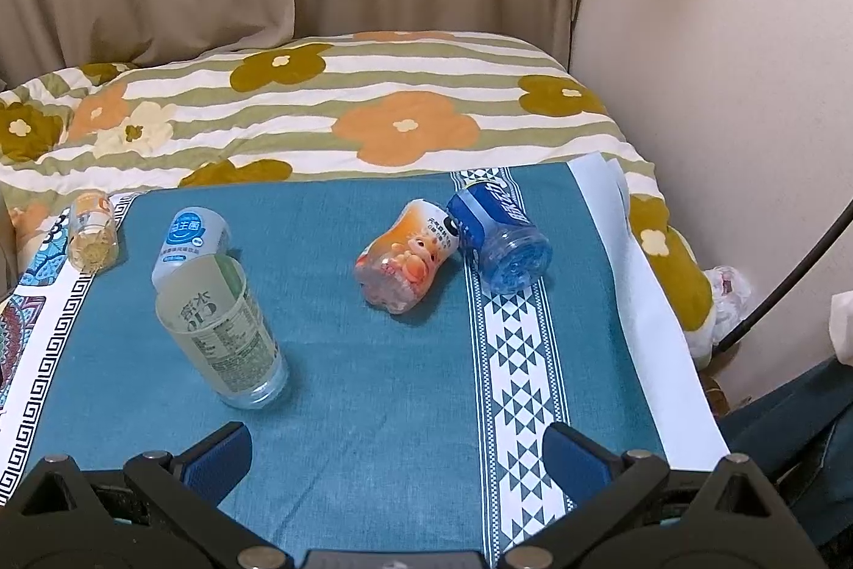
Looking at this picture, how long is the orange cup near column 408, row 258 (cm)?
10 centimetres
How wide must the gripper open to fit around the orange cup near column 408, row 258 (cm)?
5 centimetres
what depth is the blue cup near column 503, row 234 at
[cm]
35 centimetres
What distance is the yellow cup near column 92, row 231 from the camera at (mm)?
387 millimetres
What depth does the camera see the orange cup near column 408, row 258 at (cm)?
34 centimetres
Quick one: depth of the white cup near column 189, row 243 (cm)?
36 centimetres
